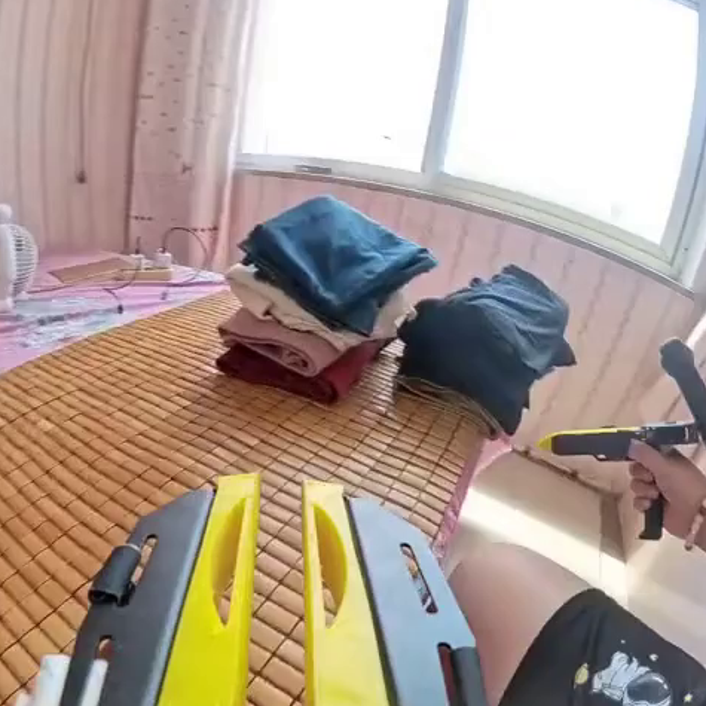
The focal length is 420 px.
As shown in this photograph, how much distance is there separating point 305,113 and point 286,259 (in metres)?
2.145

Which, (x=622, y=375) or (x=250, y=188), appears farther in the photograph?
(x=250, y=188)

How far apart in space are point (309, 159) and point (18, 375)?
2315mm

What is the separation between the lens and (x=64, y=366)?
99.9 cm

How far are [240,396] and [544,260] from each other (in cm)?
187.7

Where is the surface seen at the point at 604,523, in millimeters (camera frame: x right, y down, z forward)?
(1509, 875, 2100)

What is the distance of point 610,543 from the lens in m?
1.954

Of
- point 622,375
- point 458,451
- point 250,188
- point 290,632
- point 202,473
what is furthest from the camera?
point 250,188

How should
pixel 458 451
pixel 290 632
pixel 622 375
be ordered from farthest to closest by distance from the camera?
pixel 622 375 → pixel 458 451 → pixel 290 632

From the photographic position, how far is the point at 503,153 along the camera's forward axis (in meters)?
2.369

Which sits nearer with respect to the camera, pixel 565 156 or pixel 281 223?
pixel 281 223

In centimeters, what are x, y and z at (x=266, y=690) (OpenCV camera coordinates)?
(-8.8, 37.5, 35.9)

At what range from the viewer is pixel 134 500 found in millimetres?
602

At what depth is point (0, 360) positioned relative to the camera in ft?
3.258

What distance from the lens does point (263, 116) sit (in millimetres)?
2778

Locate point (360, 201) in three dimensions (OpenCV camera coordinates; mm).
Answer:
(61, -897, 2472)

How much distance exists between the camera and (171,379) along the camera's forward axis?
100.5 cm

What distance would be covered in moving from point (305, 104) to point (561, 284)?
1.917m

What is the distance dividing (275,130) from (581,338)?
2.319 meters

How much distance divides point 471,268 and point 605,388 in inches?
38.25

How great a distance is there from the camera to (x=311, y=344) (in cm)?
100.1

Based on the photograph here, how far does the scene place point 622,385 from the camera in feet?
6.862

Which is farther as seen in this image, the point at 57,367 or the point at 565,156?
the point at 565,156
